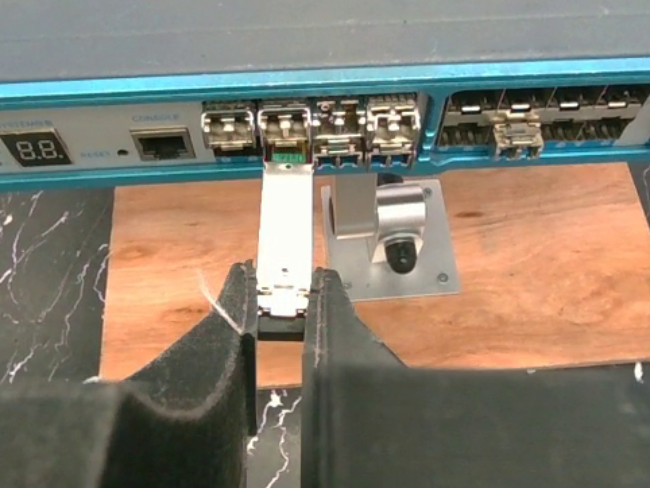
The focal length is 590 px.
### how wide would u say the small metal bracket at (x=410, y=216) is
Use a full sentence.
The span of the small metal bracket at (x=410, y=216) from edge to edge is 97 millimeters.

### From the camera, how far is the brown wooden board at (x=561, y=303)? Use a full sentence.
The brown wooden board at (x=561, y=303) sits 451 millimeters from the camera.

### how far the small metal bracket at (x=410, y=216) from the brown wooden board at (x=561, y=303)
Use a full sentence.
In the real scene, the small metal bracket at (x=410, y=216) and the brown wooden board at (x=561, y=303) are separated by 148 millimeters, point to point.

